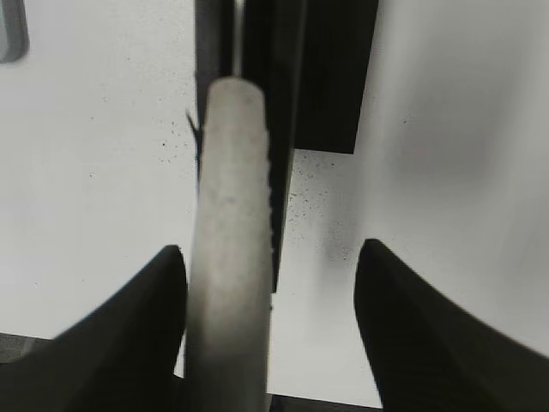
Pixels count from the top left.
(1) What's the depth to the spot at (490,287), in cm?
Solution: 24.3
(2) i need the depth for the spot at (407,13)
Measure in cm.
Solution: 18.4
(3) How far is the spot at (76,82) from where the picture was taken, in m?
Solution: 0.212
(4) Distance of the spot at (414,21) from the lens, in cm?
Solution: 18.5
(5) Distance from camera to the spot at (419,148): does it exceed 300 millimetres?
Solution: No
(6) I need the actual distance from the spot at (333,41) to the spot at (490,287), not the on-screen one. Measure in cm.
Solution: 16.5
